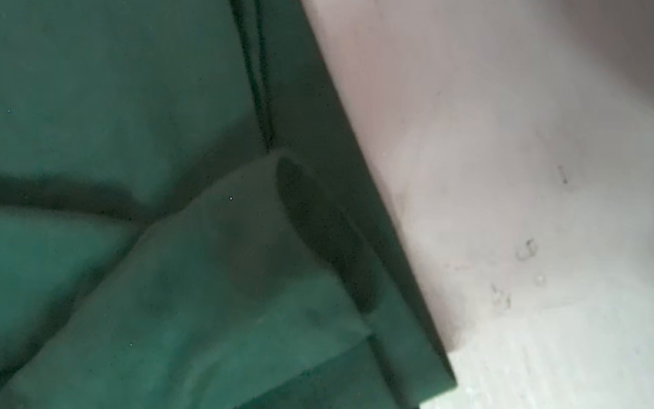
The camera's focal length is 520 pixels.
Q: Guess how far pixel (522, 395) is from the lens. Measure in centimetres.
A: Roughly 15.7 cm.
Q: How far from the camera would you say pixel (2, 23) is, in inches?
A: I'd say 6.4 in.
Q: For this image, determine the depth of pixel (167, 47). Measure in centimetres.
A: I'd estimate 15.5 cm.
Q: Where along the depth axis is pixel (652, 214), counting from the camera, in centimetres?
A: That's 14.7 cm.
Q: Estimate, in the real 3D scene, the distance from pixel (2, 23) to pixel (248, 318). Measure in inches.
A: Just about 5.0 in.
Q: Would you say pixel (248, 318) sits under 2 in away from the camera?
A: No.
